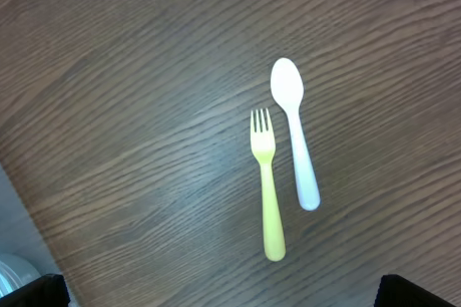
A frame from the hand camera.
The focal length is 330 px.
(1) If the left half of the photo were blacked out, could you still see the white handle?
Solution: yes
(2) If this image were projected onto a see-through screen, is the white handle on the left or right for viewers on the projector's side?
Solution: right
